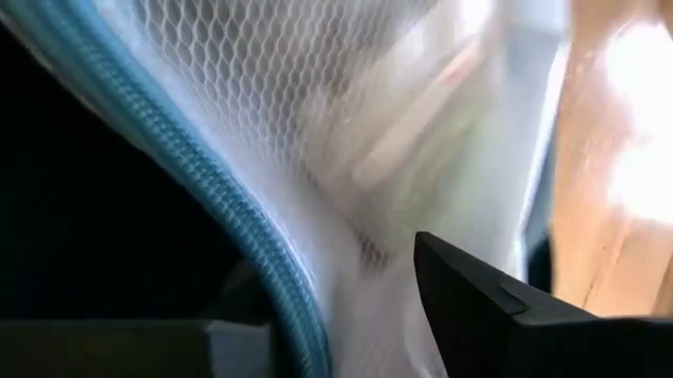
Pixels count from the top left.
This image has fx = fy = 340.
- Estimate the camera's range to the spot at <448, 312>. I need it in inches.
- 3.2 inches
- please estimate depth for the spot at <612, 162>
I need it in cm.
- 30.5 centimeters
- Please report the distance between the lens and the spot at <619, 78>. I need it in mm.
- 309 millimeters
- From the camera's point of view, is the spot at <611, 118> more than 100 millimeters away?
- Yes
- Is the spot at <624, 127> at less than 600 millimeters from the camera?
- Yes
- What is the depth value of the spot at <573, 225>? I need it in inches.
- 11.0 inches
